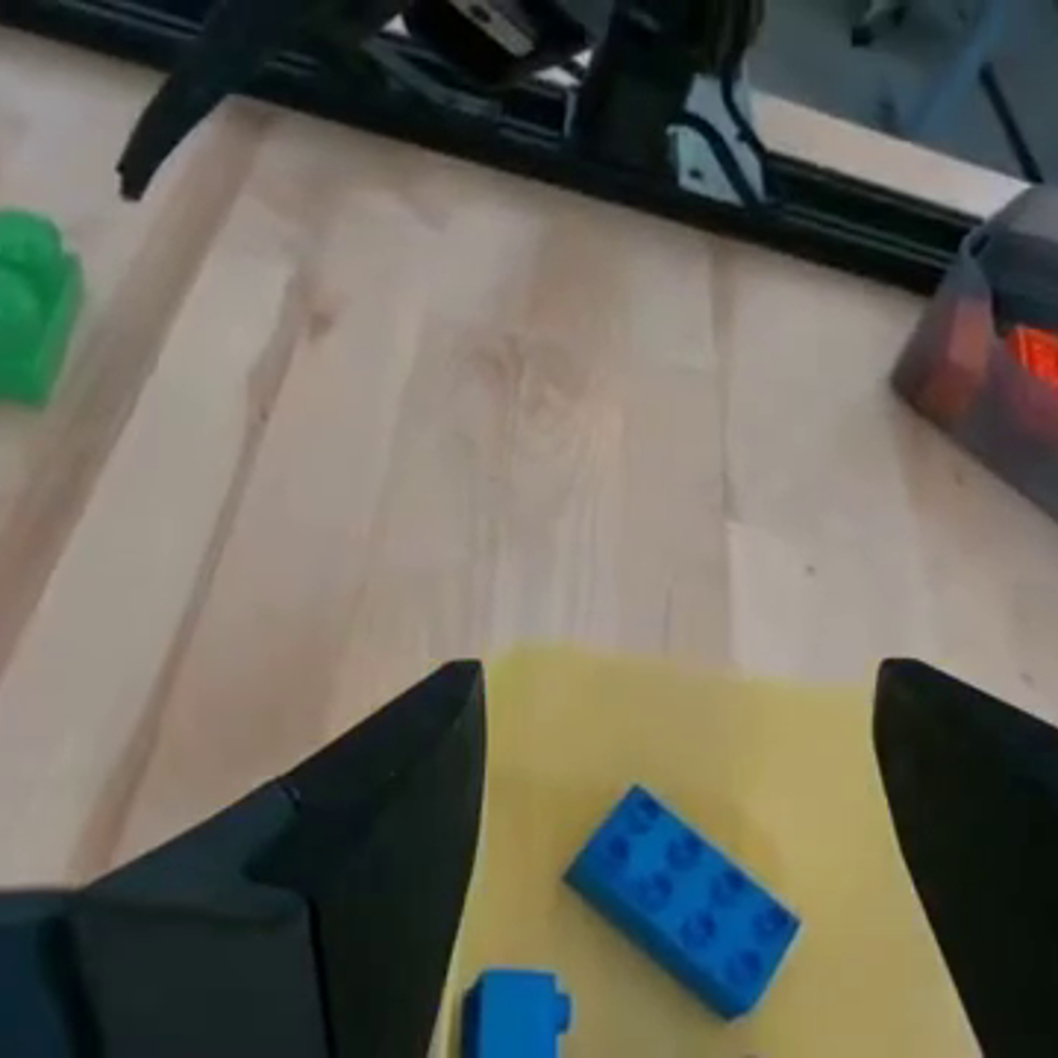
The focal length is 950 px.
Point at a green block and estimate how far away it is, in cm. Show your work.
Location: (16, 295)
Edges: (1, 398), (22, 214)
Size in the image = √((22 - 1)² + (398 - 214)²) = 185 px
Real size ≈ 6.5 cm
Distance from the camera = focal length · real size / size in the image = 950 · 6.5 / 185 = 33.4 cm
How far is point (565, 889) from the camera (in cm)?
28.3
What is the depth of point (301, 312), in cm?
39.6
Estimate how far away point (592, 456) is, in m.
0.395
